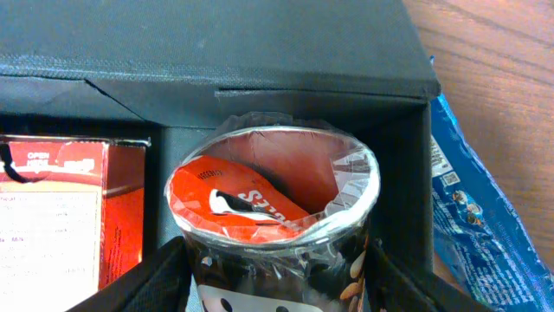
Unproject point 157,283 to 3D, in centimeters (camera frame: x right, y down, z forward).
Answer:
(-2.9, 3.2, 6.8)

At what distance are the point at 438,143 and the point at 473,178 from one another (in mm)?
26

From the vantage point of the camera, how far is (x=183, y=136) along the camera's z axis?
166 mm

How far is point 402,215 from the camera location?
0.113m

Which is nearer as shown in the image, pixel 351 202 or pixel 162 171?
pixel 351 202

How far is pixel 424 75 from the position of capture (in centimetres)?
10.2

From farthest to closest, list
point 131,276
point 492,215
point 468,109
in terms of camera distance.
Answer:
1. point 468,109
2. point 492,215
3. point 131,276

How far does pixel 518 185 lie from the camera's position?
19.5 cm

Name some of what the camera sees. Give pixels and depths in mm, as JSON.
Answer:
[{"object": "hinged flap lid", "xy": [208, 39], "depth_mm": 101}, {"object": "plastic-wrapped snack cup", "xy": [273, 208], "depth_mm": 79}]

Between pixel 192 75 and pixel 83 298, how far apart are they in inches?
4.03

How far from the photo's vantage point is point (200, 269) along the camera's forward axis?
0.257 feet

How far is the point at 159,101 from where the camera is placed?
11.7cm

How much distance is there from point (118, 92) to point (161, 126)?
5.6cm

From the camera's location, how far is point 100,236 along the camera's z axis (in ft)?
0.392

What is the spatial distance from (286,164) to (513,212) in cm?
13.2

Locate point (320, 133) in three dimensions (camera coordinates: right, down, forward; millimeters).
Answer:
(15, -7, 92)

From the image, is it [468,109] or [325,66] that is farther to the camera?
[468,109]

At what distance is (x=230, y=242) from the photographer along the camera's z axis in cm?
6.8
